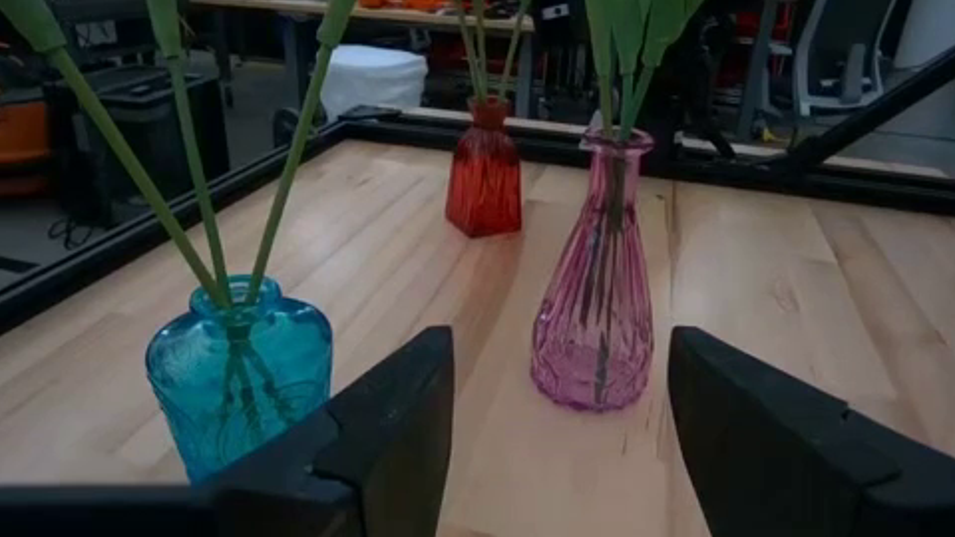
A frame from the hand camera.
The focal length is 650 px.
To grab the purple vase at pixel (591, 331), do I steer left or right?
right
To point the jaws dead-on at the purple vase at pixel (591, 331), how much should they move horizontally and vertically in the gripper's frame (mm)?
32 right; 98 down
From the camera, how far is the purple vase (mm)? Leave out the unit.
333
